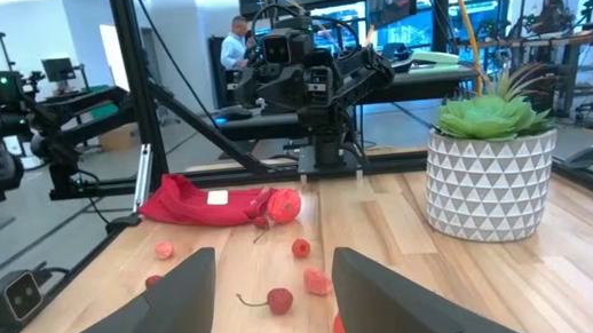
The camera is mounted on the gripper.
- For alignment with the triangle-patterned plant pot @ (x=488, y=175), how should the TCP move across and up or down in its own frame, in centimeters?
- To center the triangle-patterned plant pot @ (x=488, y=175) on the tool axis, the gripper moves 26.4 cm right and 6.9 cm down.
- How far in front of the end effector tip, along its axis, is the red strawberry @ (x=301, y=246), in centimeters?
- Along the tool axis, the red strawberry @ (x=301, y=246) sits beyond the tool tip by 32.7 cm.
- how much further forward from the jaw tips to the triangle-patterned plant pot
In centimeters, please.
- To be level with the triangle-patterned plant pot, the gripper must still advance 30.2 cm.
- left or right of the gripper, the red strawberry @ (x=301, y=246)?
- To grasp the red strawberry @ (x=301, y=246), the jaws have to slide right.
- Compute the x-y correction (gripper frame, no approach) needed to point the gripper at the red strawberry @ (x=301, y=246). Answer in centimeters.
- Aligning the claw with the red strawberry @ (x=301, y=246) in the end effector's frame takes 6.2 cm right and 17.3 cm down.
